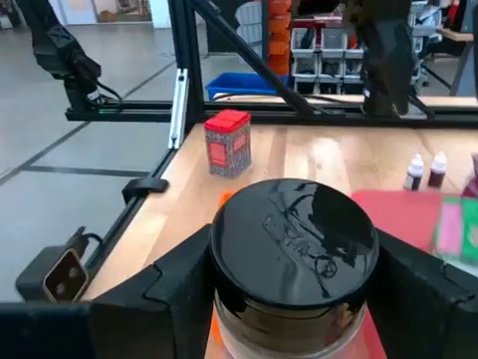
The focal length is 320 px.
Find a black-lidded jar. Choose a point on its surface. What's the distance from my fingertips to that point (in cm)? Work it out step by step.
Where the fingertips would meet: at (285, 236), depth ≈ 10.9 cm
Black-lidded jar: at (295, 239), depth ≈ 8.7 cm
Forward = object depth − fingertip depth = 8.7 − 10.9 = -2.2 cm
Right of the fingertips ≈ 0.0 cm
Down from the fingertips ≈ -0.3 cm
Total distance = √(forward² + right² + down²) = √((-2.2)² + 0.0² + (-0.3)²) = 2.2 cm
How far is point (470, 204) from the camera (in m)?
0.21
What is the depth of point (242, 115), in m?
0.46
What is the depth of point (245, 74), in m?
2.29
